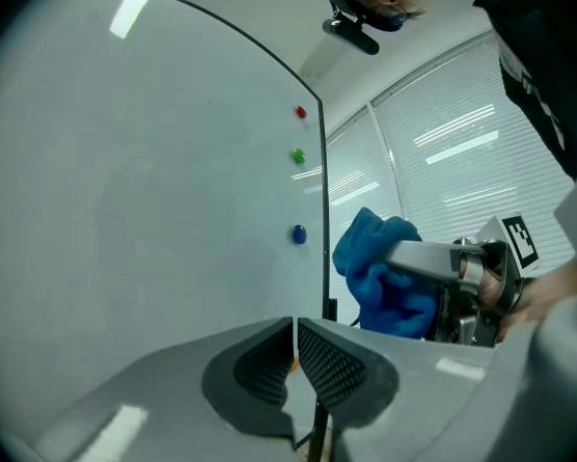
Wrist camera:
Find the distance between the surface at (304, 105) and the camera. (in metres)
0.302 metres
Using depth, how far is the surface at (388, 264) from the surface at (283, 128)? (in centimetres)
26.6 centimetres
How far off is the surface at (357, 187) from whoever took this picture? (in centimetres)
92.2 centimetres
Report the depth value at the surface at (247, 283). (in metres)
0.180 metres
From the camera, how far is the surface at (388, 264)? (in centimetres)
12.2 centimetres
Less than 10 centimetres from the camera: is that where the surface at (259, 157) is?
no
